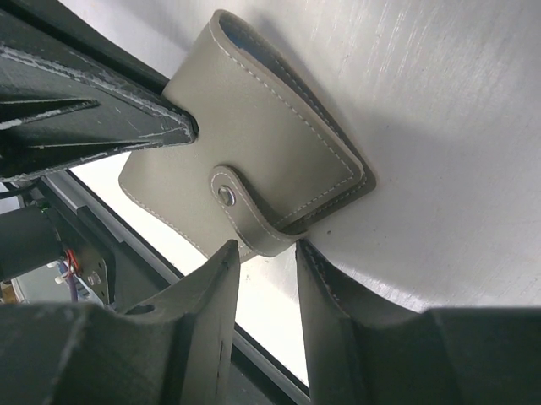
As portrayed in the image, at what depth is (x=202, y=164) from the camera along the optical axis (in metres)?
0.140

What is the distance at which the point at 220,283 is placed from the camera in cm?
9.6

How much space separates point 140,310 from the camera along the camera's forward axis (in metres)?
0.072

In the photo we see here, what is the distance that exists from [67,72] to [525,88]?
135 mm

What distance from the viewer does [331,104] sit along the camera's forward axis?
0.400ft

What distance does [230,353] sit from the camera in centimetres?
9.8

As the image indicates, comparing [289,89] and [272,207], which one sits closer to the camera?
[289,89]

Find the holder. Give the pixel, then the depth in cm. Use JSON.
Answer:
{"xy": [254, 143], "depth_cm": 12.4}

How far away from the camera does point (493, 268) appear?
108mm

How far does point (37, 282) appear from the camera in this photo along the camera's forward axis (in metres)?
0.507

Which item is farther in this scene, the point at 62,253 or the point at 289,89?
the point at 62,253

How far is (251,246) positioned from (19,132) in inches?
3.88

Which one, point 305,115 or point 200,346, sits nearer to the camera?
point 200,346

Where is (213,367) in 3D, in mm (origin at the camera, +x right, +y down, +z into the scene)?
(-13, 36, 73)

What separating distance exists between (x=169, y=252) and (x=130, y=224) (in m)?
0.047

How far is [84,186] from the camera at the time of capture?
0.998 ft

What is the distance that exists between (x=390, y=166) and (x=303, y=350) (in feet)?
0.373

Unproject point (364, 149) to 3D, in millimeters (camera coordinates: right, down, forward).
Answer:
(34, -20, 120)
